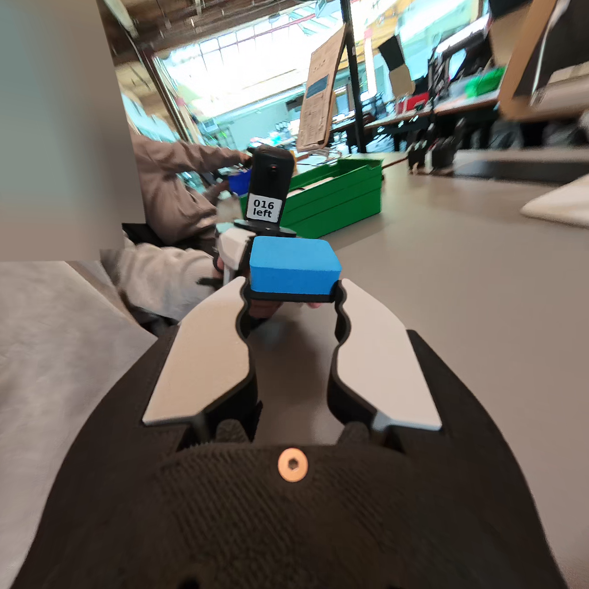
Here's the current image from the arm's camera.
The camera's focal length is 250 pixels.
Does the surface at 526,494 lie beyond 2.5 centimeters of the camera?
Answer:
yes
